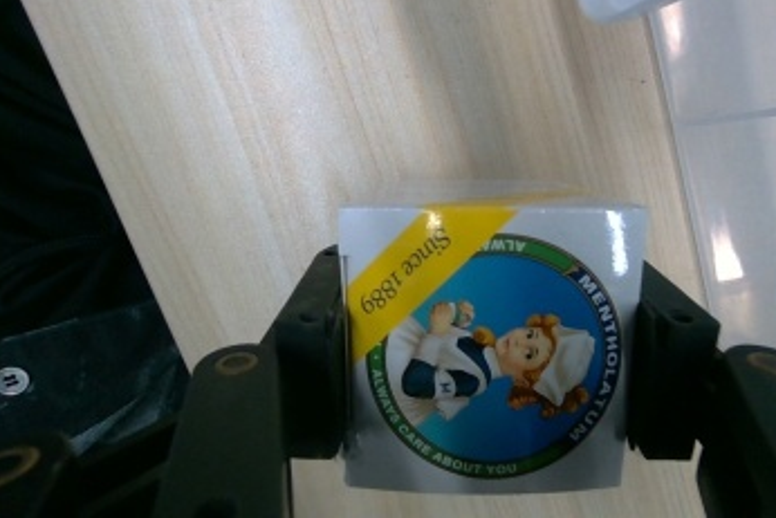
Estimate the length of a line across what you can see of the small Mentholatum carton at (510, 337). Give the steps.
Real size ~ 4.5 cm
Opposite edges: (350, 337), (629, 337)
Apparent size = 629 - 350 = 279 px
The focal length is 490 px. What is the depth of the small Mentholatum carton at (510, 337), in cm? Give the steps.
Depth = focal length * real size / apparent size = 490 * 4.5 / 279 = 7.9 cm
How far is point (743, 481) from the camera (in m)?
0.061
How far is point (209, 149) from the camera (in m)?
0.141
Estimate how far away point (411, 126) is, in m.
0.143
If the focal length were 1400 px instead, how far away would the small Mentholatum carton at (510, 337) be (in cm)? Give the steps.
Depth = focal length * real size / apparent size = 1400 * 4.5 / 279 = 22.6 cm
